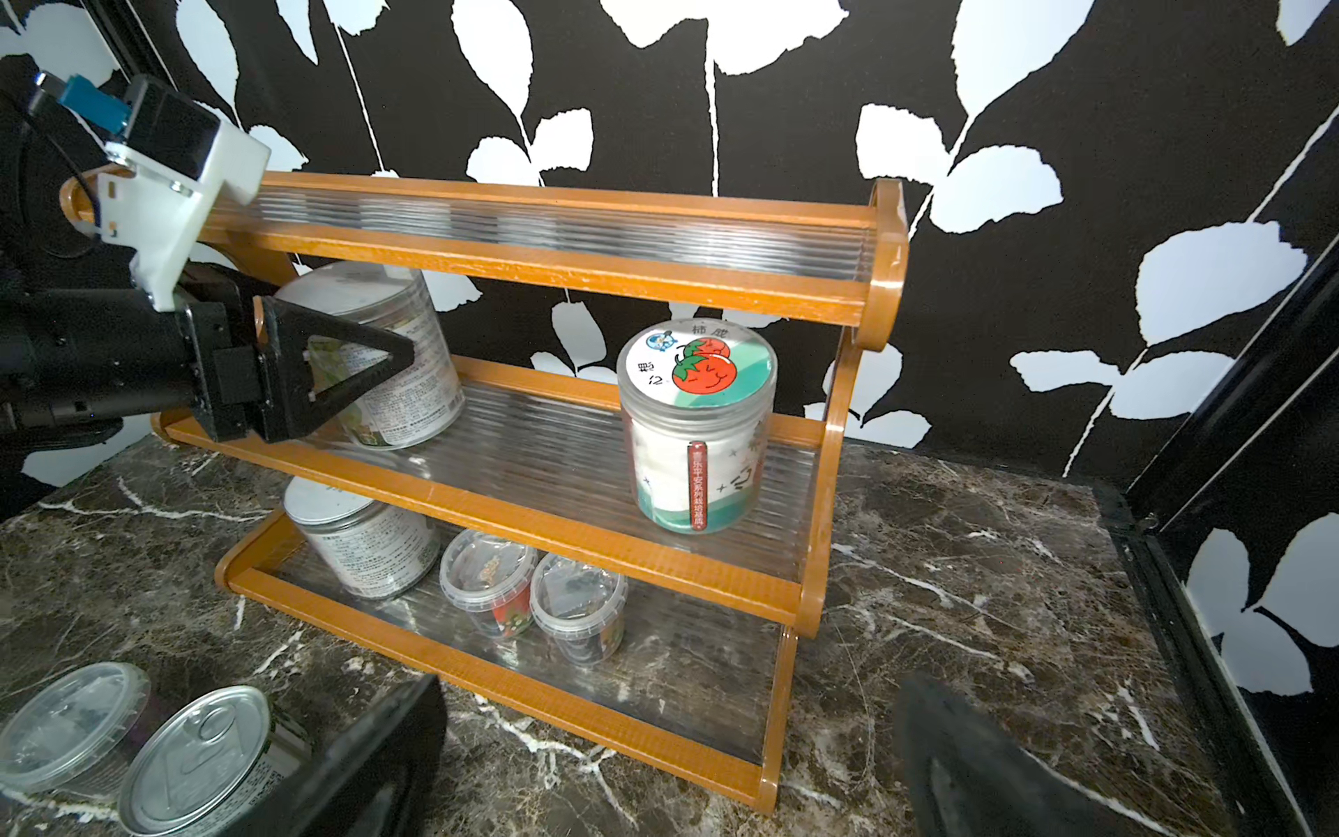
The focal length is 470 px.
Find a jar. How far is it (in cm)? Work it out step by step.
Pixel: (694, 367)
Opposite edges: (625, 431), (768, 420)
Size in the image = √((768 - 625)² + (431 - 420)²) = 143 px
Actual size ≈ 7.3 cm
Distance from the camera = focal length · actual size / size in the image = 470 · 7.3 / 143 = 24.0 cm
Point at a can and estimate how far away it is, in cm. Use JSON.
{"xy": [230, 745], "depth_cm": 29.0}
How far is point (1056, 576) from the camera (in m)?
0.414
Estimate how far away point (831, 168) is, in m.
0.422
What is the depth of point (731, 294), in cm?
18.3
